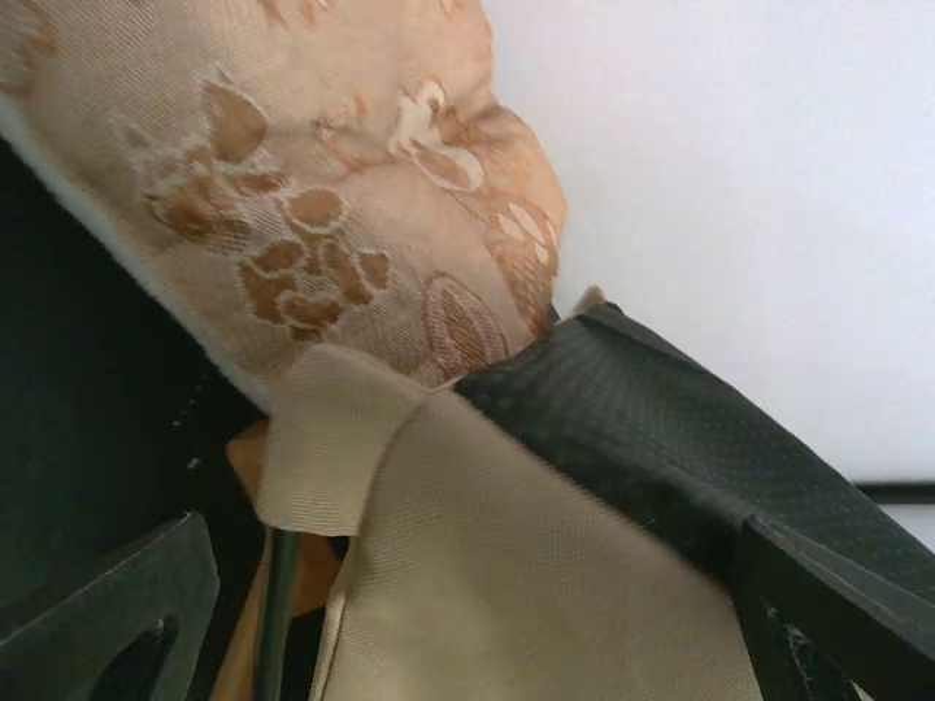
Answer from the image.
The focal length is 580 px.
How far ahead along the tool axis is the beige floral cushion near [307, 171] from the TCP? 6.1 in.
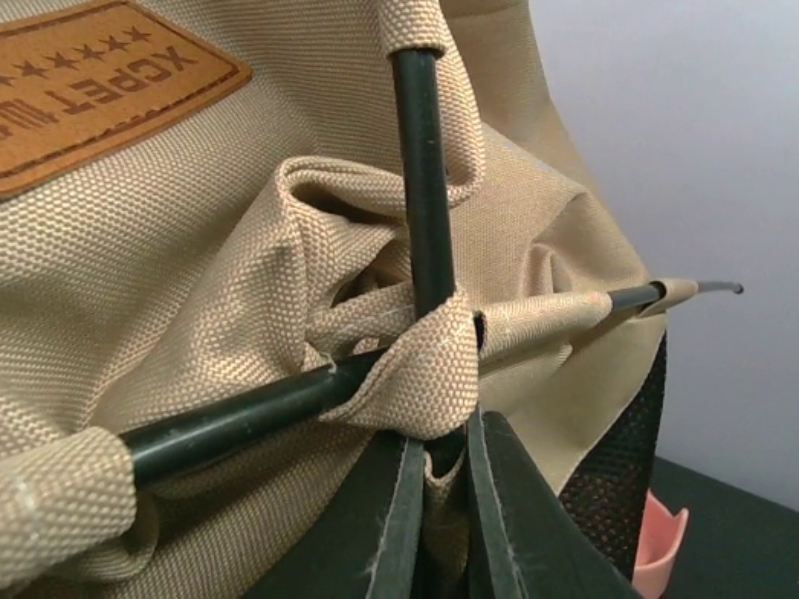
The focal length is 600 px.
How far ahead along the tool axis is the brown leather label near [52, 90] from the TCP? 1.0 in.
